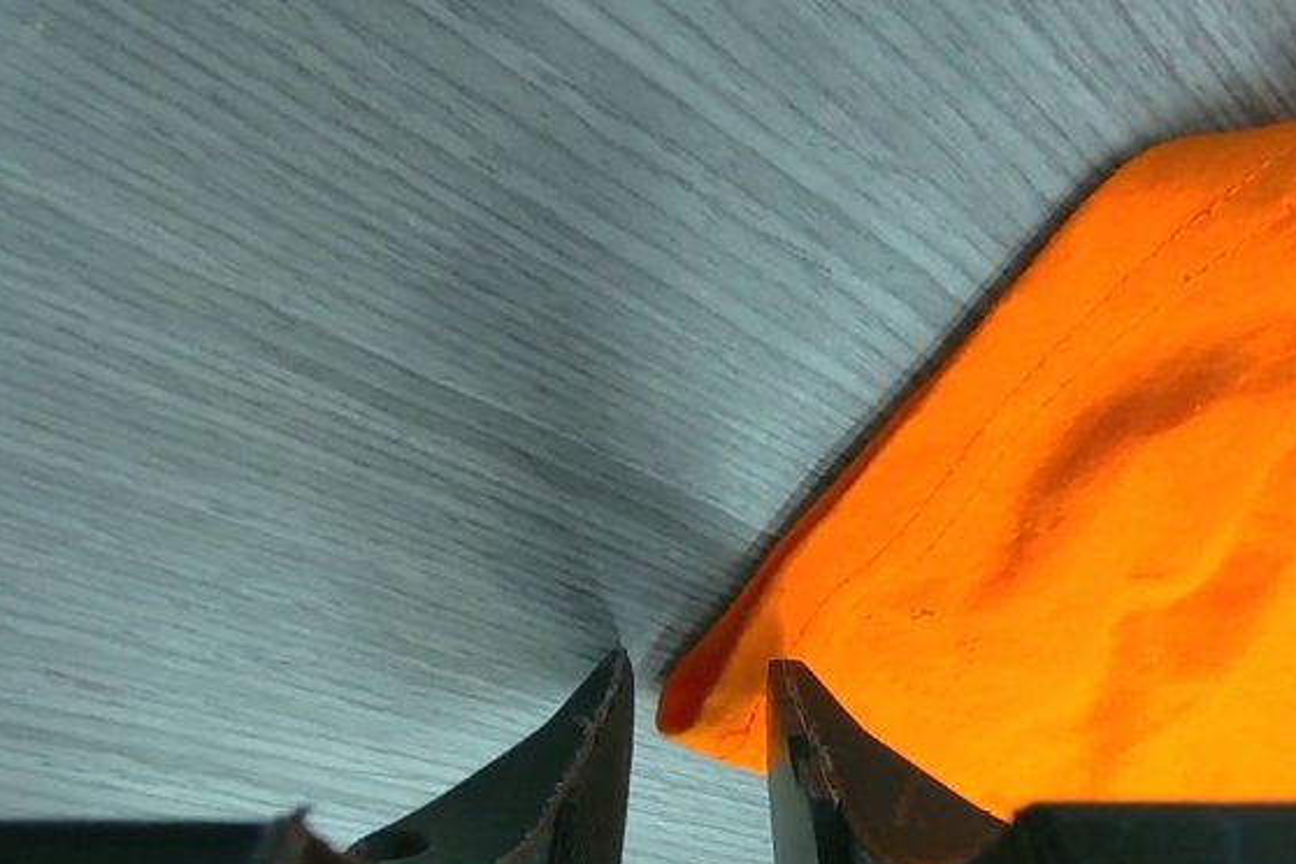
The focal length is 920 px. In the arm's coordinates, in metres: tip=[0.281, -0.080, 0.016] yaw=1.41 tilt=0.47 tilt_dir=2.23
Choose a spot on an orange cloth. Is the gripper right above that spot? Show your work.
Orange cloth: at (1148, 556)
Spot straight below the gripper: (694, 656)
Gap right in the picture ~ 0.084 m
Gap up in the picture ~ 0.009 m
Picture right, in the arm's axes = (cos(yaw), sin(yaw)) = (cos(1.41), sin(1.41)) = (0.160, 0.987)
Picture up, in the arm's axes = (-sin(yaw), cos(yaw)) = (-0.987, 0.160)
Move = gap right * picture right + gap up * picture up = 0.084 * (0.160, 0.987) + 0.009 * (-0.987, 0.160) = (0.005, 0.084) m
Target = tip + move = (0.281, -0.080) + (0.005, 0.084) = (0.286, 0.004) m
Distance to move = sqrt(0.005**2 + 0.084**2) = 0.084 m
Lined up (within 0.02 m)? 0.084 >= 0.02, so no
